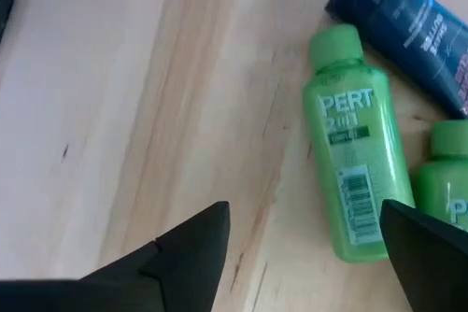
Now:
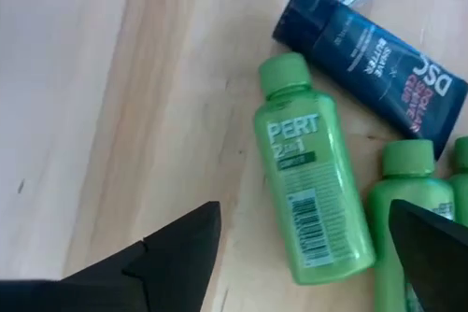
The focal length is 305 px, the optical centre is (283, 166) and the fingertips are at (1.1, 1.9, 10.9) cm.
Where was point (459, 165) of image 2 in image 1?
out of view
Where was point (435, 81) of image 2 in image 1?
out of view
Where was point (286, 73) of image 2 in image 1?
[339, 45]
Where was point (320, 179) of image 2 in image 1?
[372, 156]
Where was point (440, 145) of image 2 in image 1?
out of view
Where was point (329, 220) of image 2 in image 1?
[379, 198]
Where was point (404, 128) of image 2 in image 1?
[454, 109]
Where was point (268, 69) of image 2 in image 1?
[321, 41]
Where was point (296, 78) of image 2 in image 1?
[350, 52]
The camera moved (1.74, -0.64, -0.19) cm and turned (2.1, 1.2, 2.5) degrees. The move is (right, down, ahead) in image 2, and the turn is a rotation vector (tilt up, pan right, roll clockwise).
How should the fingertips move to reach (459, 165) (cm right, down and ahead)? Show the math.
Same point in image 1: out of view, so can't triangulate
Depth ≈ 14.0 cm
Right of the camera = (x - centre x) · depth / focal length = (459 - 283) · 14.0 / 305 = 8.1 cm
Down from the camera = (y - centre y) · depth / focal length = (165 - 166) · 14.0 / 305 = 0.0 cm
Offset = (right, down, depth) - fingertips = (8.1, 0.0, 14.0) - (1.1, 1.9, 10.9) = (7.0, -1.9, 3.1) cm
If I closed now, would that point be between the fingertips? no
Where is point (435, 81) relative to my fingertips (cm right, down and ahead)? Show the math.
Same point in image 1: out of view, so can't triangulate
Depth ≈ 14.7 cm
Right of the camera = (x - centre x) · depth / focal length = (435 - 283) · 14.7 / 305 = 7.3 cm
Down from the camera = (y - centre y) · depth / focal length = (81 - 166) · 14.7 / 305 = -4.1 cm
Offset = (right, down, depth) - fingertips = (7.3, -4.1, 14.7) - (1.1, 1.9, 10.9) = (6.2, -6.0, 3.8) cm
If I closed now, would that point be between the fingertips? no
